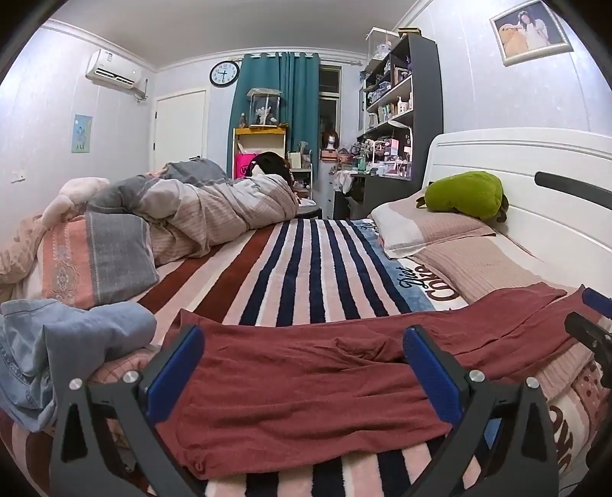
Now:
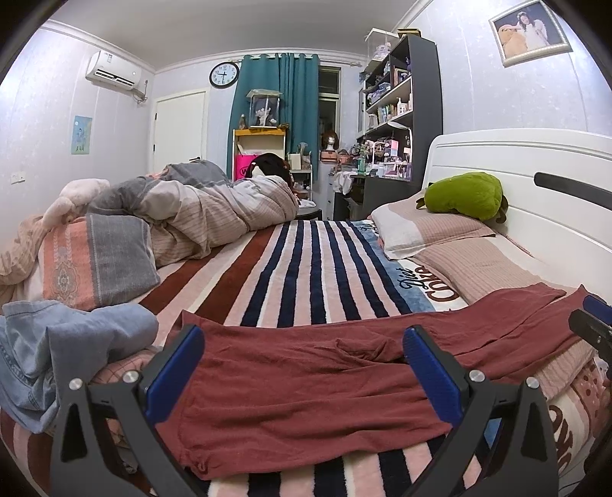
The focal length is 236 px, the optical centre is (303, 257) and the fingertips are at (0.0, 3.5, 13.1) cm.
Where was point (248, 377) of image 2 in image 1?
[247, 376]
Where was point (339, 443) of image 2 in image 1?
[337, 444]
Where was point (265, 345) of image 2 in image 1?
[264, 344]
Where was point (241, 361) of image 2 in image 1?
[240, 361]
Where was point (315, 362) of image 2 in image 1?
[314, 361]
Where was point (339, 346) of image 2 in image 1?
[339, 345]
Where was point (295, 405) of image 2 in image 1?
[294, 405]
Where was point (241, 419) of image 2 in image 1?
[239, 419]
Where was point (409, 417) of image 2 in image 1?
[409, 417]
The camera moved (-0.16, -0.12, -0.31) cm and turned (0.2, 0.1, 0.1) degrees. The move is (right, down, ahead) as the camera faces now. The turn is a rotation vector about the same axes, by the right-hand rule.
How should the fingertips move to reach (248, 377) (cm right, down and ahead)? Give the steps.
Match in image 1: (247, 376)
Lens distortion: too large to triangulate
Depth ≈ 29.3 cm
Right of the camera ≈ -7.6 cm
Down from the camera ≈ 16.8 cm
From the fingertips = (right, down, depth) − fingertips = (-7.6, 16.8, 29.3) − (0.0, 3.5, 13.1) = (-7.6, 13.3, 16.2) cm
Between the fingers? no
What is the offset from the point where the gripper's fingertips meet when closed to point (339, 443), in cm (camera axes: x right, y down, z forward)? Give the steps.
Match in image 1: (337, 444)
Lens distortion: too large to triangulate
Depth ≈ 19.9 cm
Right of the camera ≈ 4.0 cm
Down from the camera ≈ 20.7 cm
From the fingertips = (right, down, depth) − fingertips = (4.0, 20.7, 19.9) − (0.0, 3.5, 13.1) = (4.0, 17.2, 6.8) cm
Between the fingers? no
